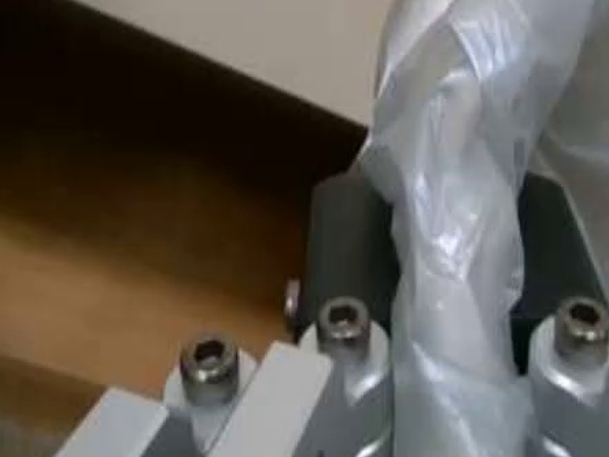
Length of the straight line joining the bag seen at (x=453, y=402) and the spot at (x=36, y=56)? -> roughly 59.0 centimetres
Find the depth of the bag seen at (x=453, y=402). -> roughly 9.1 centimetres
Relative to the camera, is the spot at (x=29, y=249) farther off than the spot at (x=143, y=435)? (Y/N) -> Y
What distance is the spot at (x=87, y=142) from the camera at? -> roughly 57.1 centimetres
